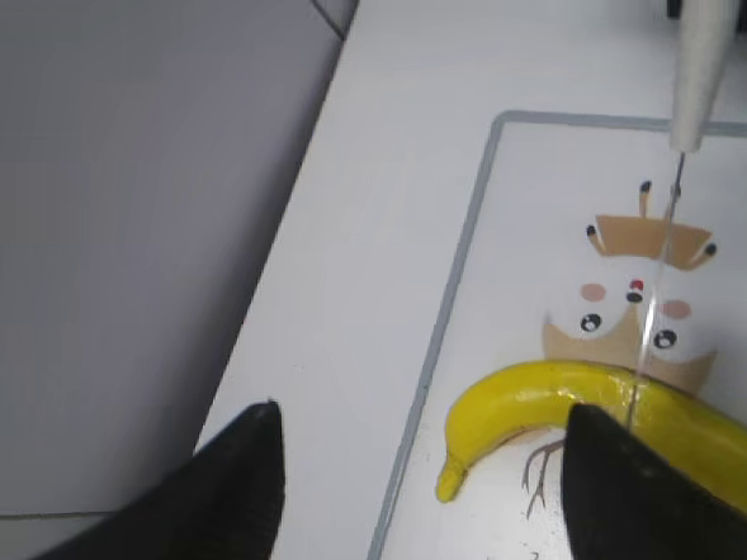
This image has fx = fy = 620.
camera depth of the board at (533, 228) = 0.370 meters
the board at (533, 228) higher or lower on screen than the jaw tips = Higher
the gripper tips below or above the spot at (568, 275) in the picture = Below
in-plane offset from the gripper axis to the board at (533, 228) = Right: 0.070 meters / down: 0.025 meters
